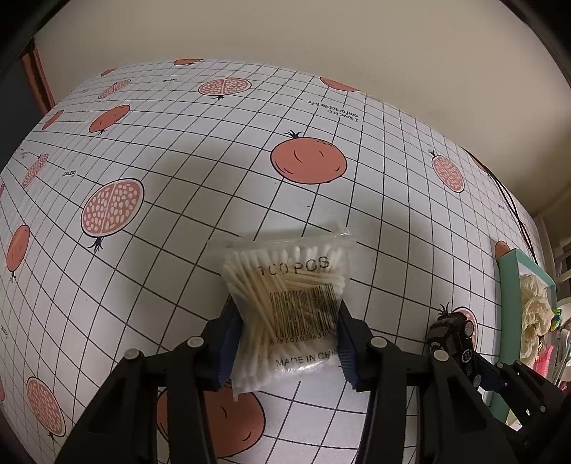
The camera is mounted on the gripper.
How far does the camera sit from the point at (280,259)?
11.4 centimeters
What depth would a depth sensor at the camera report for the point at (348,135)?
20.8 centimeters
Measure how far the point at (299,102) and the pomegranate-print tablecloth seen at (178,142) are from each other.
14.8 centimeters
